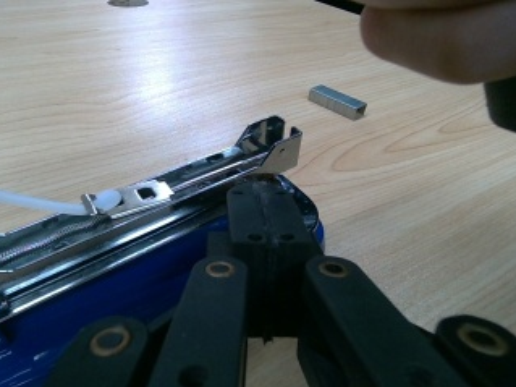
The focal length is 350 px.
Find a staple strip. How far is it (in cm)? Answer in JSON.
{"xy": [337, 101], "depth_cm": 21.9}
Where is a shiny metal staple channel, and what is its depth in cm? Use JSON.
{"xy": [201, 174], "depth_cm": 9.9}
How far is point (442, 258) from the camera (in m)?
0.133
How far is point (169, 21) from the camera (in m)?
0.369
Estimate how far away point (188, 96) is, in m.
0.232
